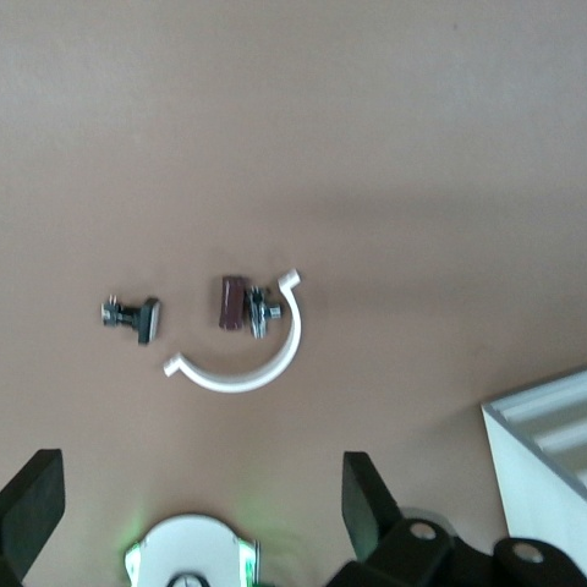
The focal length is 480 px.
How far is it, along the gripper's heading, from the fingertips to the curved strip? [centimeters] -> 41.7
